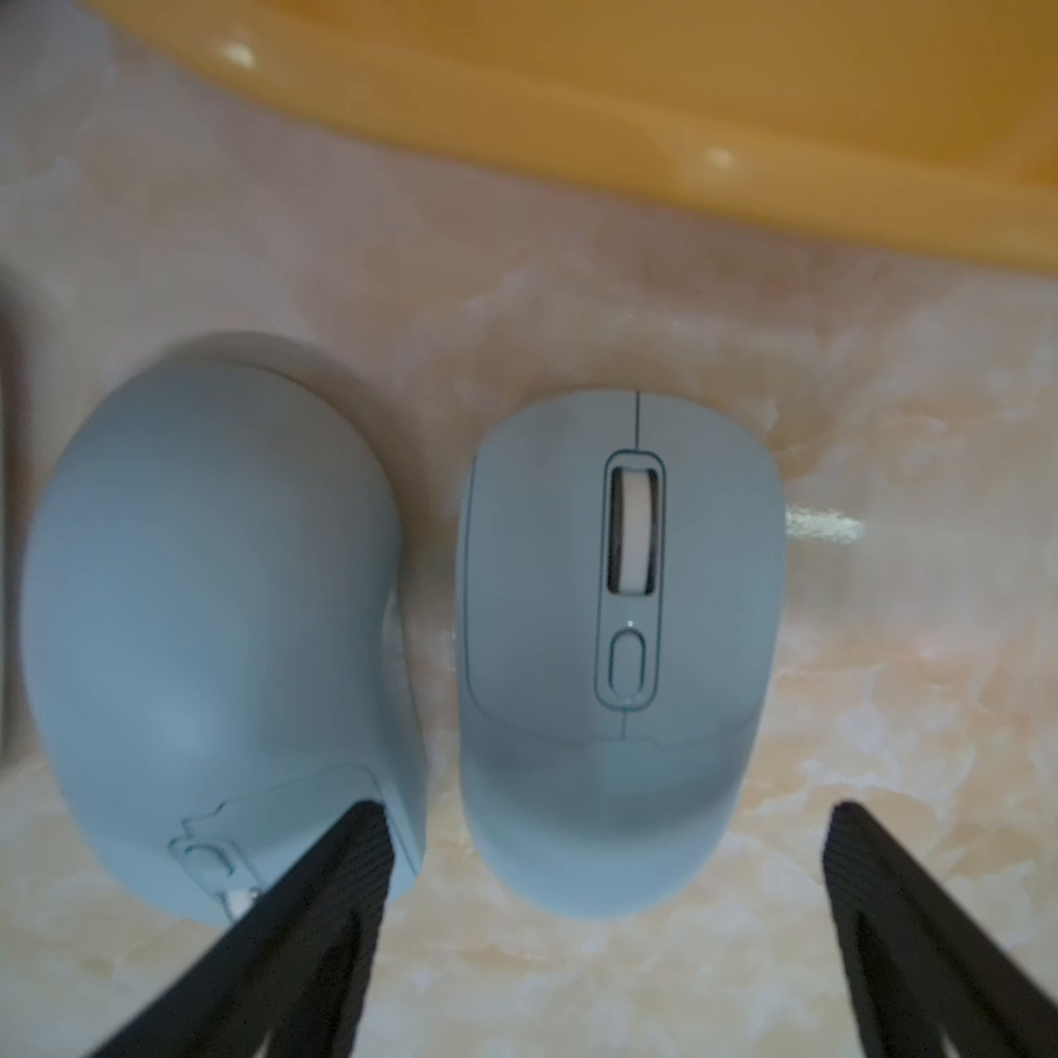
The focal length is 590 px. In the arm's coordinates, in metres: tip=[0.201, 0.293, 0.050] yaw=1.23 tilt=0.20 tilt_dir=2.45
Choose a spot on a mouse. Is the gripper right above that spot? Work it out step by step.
Mouse: at (624, 501)
Going straight down, the gripper lands at: (612, 823)
Error right in the image: about 0.002 m
Error up in the image: about 0.052 m
Image right, in the arm's axes = (cos(yaw), sin(yaw)) = (cos(1.23), sin(1.23)) = (0.334, 0.942)
Image up, in the arm's axes = (-sin(yaw), cos(yaw)) = (-0.942, 0.334)
Move = error right * image right + error up * image up = 0.002 * (0.334, 0.942) + 0.052 * (-0.942, 0.334) = (-0.048, 0.019) m
Target = tip + move = (0.201, 0.293) + (-0.048, 0.019) = (0.153, 0.312) m
Length of the move = sqrt((-0.048)^2 + 0.019^2) = 0.052 m
Lined up (within 0.02 m)? 0.052 >= 0.02, so no
